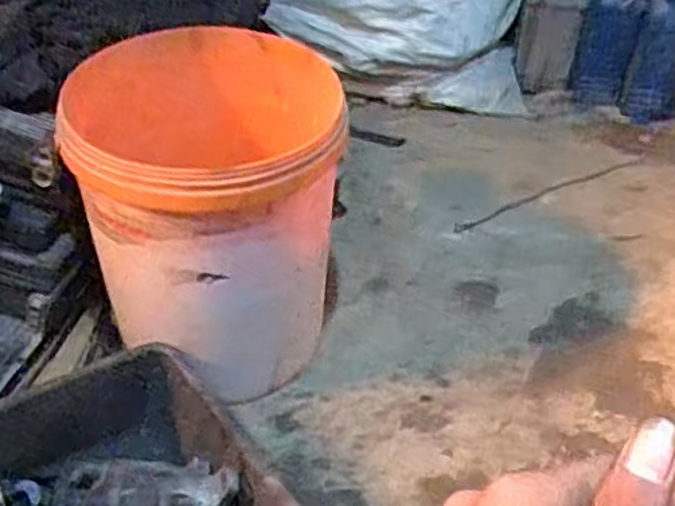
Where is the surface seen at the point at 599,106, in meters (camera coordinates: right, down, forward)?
(0.496, -0.277, 1.497)

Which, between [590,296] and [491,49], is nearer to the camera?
[590,296]

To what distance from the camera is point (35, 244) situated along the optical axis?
0.891m

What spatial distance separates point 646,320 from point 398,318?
34.7cm

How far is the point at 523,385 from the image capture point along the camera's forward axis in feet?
3.236

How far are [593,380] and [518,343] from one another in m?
0.106

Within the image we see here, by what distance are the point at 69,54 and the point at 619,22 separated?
0.976 meters

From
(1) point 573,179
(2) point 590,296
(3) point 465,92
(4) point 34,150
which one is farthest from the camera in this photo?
(3) point 465,92

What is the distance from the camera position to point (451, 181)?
1334 millimetres

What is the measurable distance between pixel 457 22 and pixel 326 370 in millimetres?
691

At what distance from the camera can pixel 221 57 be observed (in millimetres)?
979

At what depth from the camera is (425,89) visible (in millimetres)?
1470

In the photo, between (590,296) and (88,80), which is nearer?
(88,80)

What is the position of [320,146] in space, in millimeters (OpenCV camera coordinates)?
(-17, -107, 789)

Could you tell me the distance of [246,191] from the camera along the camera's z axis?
75.1 cm

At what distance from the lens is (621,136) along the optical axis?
1.423 metres

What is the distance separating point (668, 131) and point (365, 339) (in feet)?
2.523

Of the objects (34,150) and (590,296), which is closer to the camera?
(34,150)

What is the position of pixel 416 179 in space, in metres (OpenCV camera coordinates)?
(0.134, -0.124, 1.341)

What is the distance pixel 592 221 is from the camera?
124.5 cm

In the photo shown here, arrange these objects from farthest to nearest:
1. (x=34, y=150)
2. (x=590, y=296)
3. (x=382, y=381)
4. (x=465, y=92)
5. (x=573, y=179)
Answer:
(x=465, y=92) > (x=573, y=179) > (x=590, y=296) > (x=382, y=381) > (x=34, y=150)

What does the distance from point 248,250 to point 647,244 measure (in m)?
0.694

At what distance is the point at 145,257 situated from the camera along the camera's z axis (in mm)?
826
